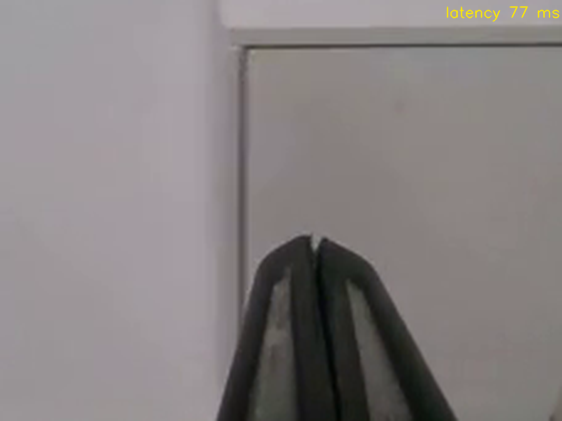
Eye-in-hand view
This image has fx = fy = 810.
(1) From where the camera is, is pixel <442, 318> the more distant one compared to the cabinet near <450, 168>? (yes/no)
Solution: Yes.
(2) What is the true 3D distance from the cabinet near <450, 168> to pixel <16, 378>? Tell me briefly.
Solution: Straight line: 73.4 centimeters.
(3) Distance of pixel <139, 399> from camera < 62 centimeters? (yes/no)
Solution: No.
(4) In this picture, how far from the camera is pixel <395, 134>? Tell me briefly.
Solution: It's roughly 48.4 centimeters from the lens.
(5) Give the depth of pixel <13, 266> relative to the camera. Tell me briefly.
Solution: It's about 91.9 centimeters away.
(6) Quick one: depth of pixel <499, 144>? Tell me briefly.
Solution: Roughly 50.0 centimeters.
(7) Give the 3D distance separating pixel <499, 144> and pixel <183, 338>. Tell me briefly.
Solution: That's roughly 60.8 centimeters.
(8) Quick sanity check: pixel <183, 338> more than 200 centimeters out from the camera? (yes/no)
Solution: No.
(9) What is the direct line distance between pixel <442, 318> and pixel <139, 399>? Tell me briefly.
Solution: Just about 60.8 centimeters.
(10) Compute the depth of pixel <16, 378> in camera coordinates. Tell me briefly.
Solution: That's 103.2 centimeters.
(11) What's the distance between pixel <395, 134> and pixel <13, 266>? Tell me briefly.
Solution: 58.4 centimeters
